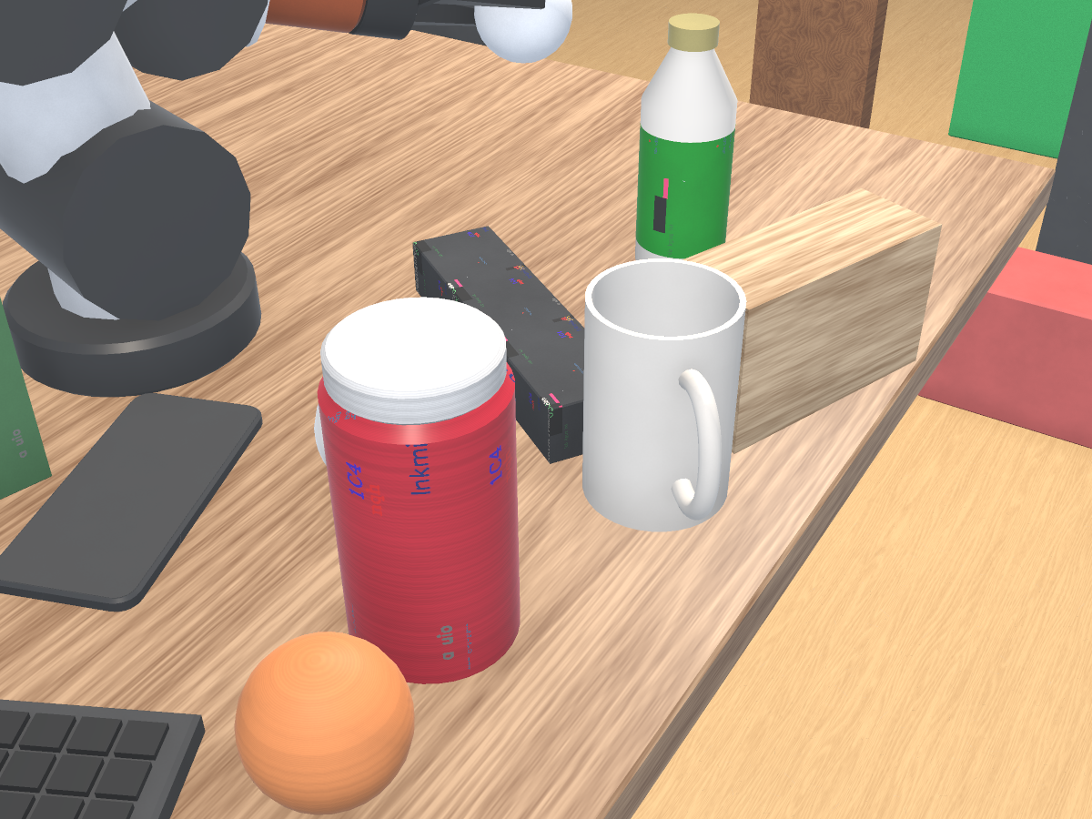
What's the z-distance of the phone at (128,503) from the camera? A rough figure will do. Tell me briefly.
Close to 63 cm.
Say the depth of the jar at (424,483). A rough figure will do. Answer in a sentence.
The camera is 47 cm from the jar at (424,483).
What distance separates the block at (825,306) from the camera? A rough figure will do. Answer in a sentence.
I'd say 66 cm.
